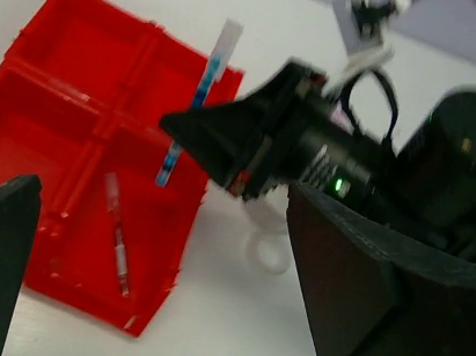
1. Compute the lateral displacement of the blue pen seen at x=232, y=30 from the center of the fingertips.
right by 4.2cm
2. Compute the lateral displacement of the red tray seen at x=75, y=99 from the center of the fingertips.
left by 10.0cm
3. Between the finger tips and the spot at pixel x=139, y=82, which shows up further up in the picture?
the spot at pixel x=139, y=82
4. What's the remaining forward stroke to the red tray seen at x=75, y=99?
about 23.8cm
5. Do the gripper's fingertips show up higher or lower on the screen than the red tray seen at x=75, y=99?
lower
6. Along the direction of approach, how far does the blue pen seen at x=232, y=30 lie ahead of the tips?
about 18.7cm
